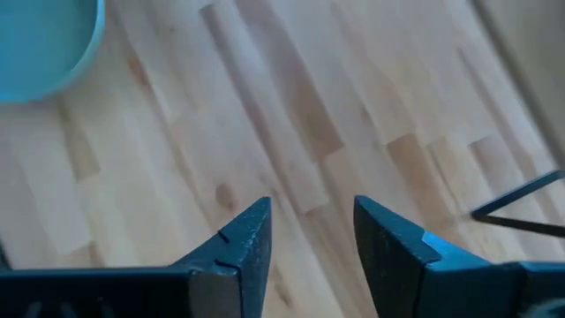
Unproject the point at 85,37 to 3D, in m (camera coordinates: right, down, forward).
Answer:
(-0.240, -0.146, 0.337)

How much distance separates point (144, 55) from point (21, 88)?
14.1 centimetres

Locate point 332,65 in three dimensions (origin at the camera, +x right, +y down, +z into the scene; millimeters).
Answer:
(55, -114, 347)

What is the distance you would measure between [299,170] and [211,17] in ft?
0.708

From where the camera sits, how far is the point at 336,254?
330 millimetres

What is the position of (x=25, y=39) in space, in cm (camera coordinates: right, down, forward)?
(-31.3, -14.4, 34.0)

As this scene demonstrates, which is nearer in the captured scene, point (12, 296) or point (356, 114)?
point (12, 296)

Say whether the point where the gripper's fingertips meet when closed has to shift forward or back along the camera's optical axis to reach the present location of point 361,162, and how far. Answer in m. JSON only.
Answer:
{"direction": "forward", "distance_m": 0.230}

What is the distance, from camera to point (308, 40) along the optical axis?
13.75 inches

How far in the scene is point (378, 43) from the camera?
1.150ft

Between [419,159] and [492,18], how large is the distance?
20.2 cm

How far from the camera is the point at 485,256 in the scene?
13.10 inches

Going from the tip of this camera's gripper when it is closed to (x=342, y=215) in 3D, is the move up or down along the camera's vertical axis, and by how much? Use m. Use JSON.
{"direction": "down", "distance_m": 0.046}

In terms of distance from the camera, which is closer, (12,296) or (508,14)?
(12,296)

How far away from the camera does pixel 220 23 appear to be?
349 millimetres

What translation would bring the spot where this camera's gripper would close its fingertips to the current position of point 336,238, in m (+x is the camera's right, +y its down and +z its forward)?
(0.047, 0.073, 0.223)

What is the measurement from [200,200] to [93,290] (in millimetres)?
307

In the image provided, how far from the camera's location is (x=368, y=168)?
339 mm

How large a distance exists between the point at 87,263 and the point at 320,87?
33.8cm

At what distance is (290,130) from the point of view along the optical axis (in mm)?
340

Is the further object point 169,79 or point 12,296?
point 169,79

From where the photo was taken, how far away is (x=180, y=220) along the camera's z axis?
12.97 inches

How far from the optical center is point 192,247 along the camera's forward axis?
32.8 centimetres

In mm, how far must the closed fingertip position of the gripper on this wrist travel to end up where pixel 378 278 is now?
34

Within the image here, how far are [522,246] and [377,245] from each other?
0.361 m
